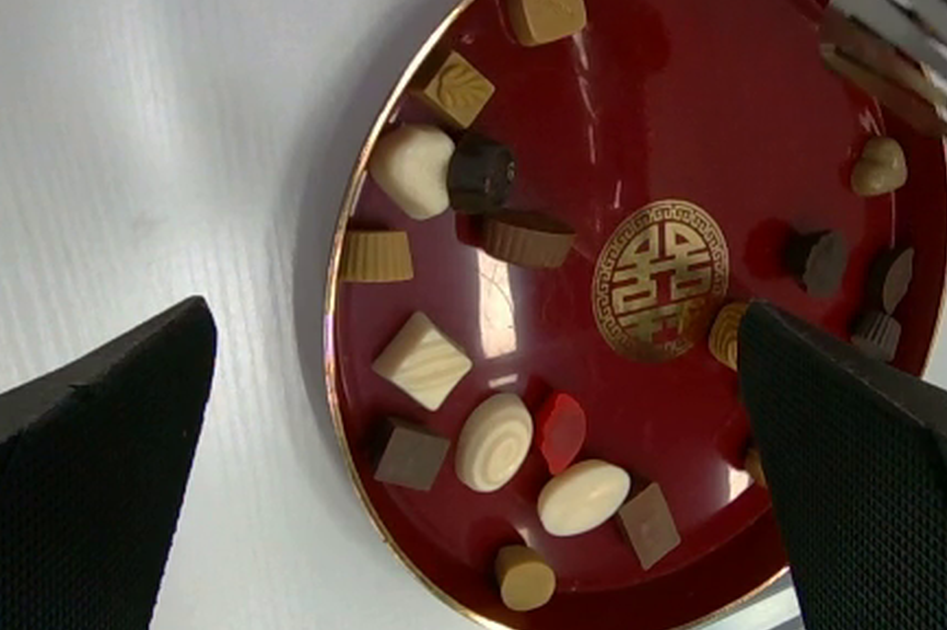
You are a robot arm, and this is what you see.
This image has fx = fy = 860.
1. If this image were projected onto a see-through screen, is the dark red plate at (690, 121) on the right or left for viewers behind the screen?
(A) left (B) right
(A) left
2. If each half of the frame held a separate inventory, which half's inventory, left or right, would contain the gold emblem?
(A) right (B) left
(A) right
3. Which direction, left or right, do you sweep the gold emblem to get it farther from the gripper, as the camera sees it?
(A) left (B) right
(B) right
